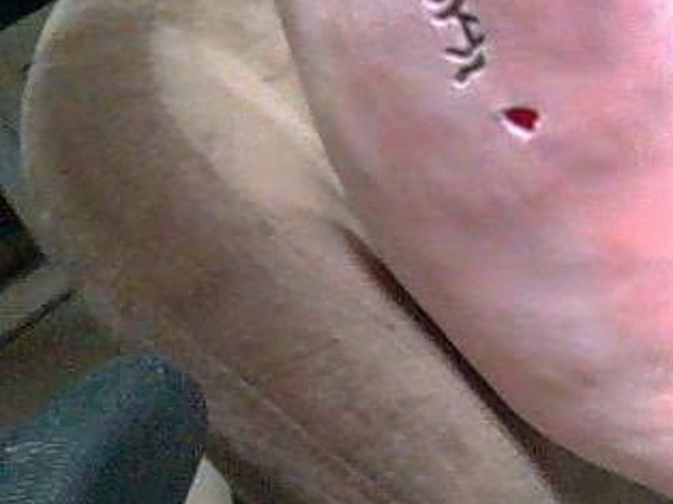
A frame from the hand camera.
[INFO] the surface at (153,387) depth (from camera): 8.7cm
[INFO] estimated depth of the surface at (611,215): 28.7cm
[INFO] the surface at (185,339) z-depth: 40.9cm
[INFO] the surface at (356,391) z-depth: 39.5cm
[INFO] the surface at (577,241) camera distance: 29.7cm
